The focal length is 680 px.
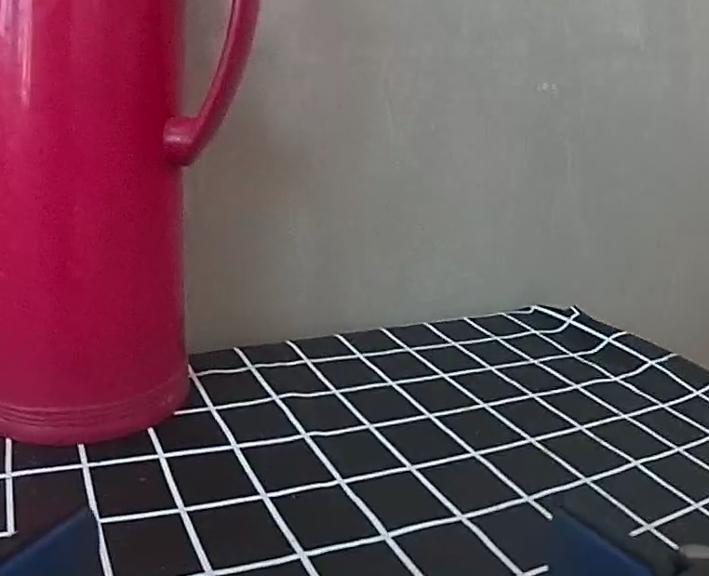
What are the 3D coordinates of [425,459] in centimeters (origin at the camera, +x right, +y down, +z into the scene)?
(3.7, 8.7, 34.6)

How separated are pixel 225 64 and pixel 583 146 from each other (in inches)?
15.75

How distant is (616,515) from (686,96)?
53.8cm

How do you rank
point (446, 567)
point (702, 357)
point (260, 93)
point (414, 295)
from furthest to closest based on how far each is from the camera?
point (702, 357), point (414, 295), point (260, 93), point (446, 567)

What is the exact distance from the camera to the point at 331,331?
535 mm

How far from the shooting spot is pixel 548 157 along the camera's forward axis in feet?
1.951

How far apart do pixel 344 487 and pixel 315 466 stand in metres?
0.022

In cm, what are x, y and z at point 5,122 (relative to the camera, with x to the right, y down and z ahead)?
(-16.9, -8.4, 30.1)

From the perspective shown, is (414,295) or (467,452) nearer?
(467,452)

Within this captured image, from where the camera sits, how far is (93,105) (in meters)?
0.307

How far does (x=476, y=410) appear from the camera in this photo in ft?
1.329

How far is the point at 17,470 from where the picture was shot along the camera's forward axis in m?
0.304

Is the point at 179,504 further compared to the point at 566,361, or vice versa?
the point at 566,361

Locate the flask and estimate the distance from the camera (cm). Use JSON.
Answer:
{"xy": [73, 160], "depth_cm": 31.1}

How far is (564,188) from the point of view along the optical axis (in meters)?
0.613

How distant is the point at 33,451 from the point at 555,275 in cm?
48.1

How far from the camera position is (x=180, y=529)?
275mm

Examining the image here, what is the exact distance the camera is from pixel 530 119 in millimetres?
576
